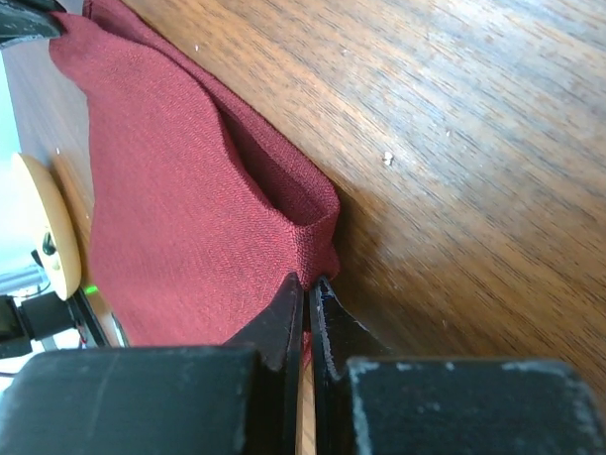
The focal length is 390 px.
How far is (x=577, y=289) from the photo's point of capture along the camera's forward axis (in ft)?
0.280

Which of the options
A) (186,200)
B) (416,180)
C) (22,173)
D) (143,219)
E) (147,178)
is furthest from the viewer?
(22,173)

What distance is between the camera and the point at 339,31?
115 mm

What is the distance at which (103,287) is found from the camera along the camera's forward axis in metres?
0.379

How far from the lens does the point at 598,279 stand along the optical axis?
0.082 metres

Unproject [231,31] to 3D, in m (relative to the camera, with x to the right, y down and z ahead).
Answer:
(-0.028, -0.077, 0.153)

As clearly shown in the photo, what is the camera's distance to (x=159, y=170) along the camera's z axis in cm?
23.0

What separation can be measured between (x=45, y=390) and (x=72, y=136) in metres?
0.410

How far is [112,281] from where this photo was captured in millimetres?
357

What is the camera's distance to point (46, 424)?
0.099 ft

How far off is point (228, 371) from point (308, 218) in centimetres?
11.4

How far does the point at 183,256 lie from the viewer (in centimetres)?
23.6

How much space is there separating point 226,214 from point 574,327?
0.142 m

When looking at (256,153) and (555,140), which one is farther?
(256,153)

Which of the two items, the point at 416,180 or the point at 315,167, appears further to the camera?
the point at 315,167

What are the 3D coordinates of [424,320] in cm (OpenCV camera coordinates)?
(3.8, 2.9, 12.0)

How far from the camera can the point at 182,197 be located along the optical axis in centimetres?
21.6

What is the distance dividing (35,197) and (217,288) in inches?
17.10

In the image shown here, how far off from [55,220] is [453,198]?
0.476m

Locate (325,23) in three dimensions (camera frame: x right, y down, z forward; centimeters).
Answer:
(0.7, -6.2, 11.8)

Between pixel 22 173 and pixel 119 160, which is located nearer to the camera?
pixel 119 160

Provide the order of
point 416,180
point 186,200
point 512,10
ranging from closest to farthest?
1. point 512,10
2. point 416,180
3. point 186,200

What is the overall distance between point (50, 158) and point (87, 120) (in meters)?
0.203
